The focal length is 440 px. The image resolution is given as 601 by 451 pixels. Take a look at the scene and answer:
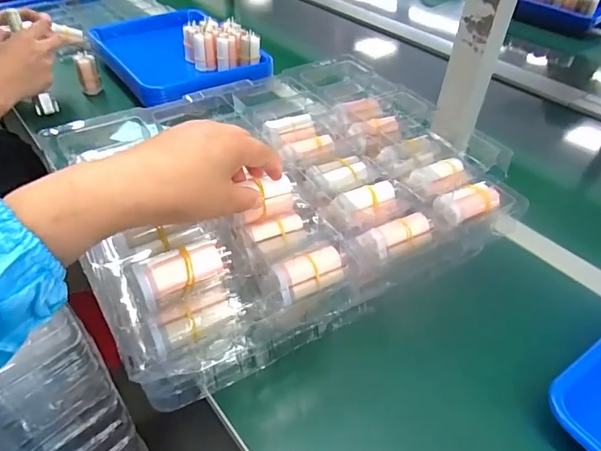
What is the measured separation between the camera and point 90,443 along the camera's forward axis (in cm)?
57.7

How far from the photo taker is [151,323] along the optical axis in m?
0.319

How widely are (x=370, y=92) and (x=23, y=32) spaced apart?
0.500m

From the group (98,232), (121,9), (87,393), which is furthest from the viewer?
(121,9)

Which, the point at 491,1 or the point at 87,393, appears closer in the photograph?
the point at 491,1

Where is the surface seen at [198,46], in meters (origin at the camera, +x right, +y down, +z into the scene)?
(-0.179, -0.316, 0.774)

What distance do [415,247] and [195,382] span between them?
0.234m

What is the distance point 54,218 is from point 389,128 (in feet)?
1.301

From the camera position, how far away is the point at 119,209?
270 millimetres

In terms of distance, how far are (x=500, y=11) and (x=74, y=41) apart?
833 mm

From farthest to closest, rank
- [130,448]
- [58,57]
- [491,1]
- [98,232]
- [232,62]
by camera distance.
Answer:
1. [58,57]
2. [232,62]
3. [130,448]
4. [491,1]
5. [98,232]

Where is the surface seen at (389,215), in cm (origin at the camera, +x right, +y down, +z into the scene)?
(9.2, -1.0, 45.2)

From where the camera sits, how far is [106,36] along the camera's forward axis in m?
0.877

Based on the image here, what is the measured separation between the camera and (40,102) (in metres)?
0.670

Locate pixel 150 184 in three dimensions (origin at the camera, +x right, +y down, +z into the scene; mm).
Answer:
(-95, -26, 277)

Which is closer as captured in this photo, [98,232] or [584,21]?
[98,232]

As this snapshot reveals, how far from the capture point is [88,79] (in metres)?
0.773

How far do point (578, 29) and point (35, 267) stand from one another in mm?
1434

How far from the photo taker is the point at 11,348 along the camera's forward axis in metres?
0.270

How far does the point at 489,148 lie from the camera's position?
1.525 feet

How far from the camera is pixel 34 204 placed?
9.94 inches

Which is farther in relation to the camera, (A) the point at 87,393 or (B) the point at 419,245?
(A) the point at 87,393

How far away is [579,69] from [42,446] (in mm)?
2116
